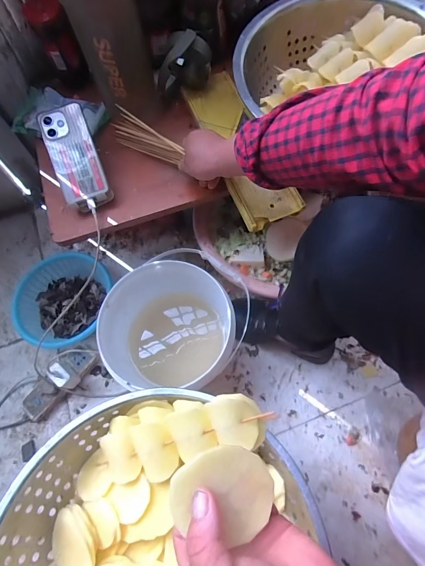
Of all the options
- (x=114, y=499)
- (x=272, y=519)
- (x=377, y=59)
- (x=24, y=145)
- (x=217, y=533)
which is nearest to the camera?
(x=217, y=533)

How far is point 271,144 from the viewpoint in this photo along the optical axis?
34.3 centimetres

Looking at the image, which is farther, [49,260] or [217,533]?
[49,260]

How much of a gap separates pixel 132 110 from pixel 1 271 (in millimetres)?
527

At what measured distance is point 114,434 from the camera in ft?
1.176

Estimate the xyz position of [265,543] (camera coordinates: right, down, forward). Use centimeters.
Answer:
(3.8, 18.5, 21.8)

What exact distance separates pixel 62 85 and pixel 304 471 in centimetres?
92.0

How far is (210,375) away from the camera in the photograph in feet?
1.596

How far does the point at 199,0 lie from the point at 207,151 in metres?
0.315

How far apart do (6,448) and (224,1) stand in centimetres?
95.3

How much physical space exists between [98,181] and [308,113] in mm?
360

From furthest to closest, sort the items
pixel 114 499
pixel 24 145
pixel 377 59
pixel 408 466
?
pixel 24 145
pixel 377 59
pixel 408 466
pixel 114 499

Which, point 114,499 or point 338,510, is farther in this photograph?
point 338,510

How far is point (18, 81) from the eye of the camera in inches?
24.92

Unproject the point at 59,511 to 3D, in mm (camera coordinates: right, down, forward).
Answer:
(-177, 265, 355)

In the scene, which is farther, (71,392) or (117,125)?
(71,392)

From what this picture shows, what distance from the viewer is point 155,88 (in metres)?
0.585

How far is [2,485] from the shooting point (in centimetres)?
60.0

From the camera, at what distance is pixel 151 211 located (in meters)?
0.538

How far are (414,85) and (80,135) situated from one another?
483mm

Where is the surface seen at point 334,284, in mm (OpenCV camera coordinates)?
(119, 1, 301)

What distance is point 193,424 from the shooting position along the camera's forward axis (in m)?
0.345

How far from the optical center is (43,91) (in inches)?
23.37
